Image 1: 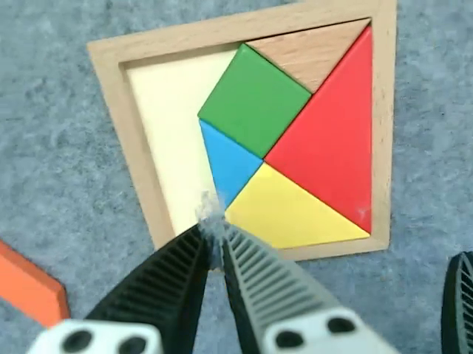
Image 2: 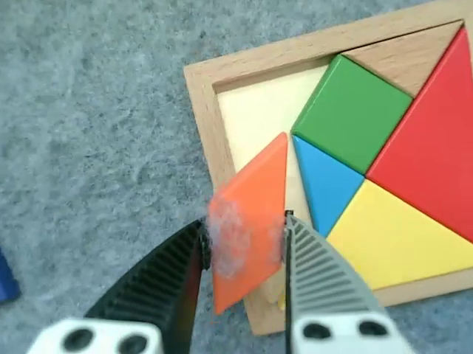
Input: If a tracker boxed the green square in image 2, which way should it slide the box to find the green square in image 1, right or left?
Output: Left
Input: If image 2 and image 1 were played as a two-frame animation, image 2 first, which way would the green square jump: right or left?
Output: Left
